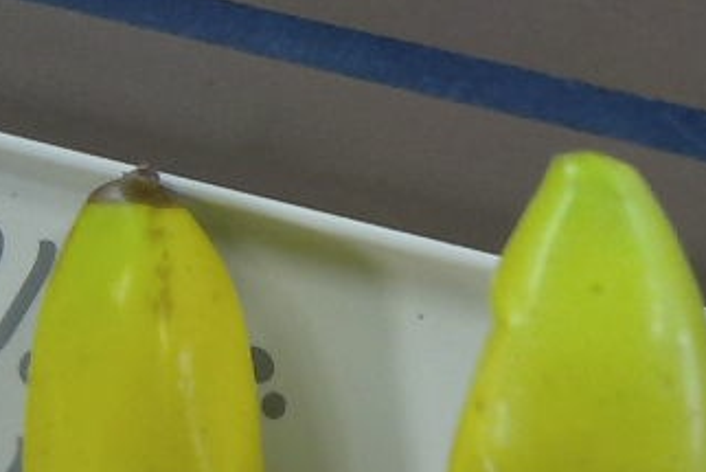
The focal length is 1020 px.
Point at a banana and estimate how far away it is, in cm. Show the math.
Location: (141, 433)
Endpoints: (27, 399), (257, 399)
Apparent span = 257 − 27 = 230 px
Actual span ≈ 3.9 cm
Depth = focal length × actual span ÷ apparent span = 1020 × 3.9 ÷ 230 = 17.3 cm
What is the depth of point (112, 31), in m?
0.217
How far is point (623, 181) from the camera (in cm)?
15.4
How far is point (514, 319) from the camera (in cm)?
14.4
